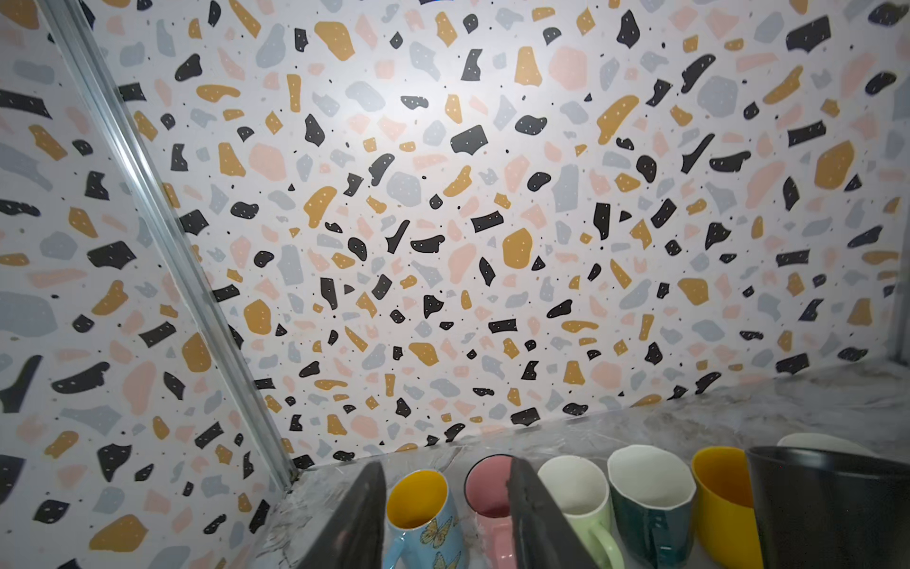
> Which side would I find the red mug near (x=488, y=477) on relative to my fingers, left or right?
[A] right
[B] left
A
> Sideways move to line up with the yellow cup near (x=725, y=514), please.
[A] 287 millimetres left
[B] 287 millimetres right
B
> Could you tell me the side and height adjustment to line the gripper up with the blue butterfly mug near (x=422, y=502)?
[A] 34 millimetres right, 345 millimetres down
[B] 34 millimetres left, 345 millimetres up
[C] 34 millimetres left, 345 millimetres down
[D] 34 millimetres right, 345 millimetres up
C
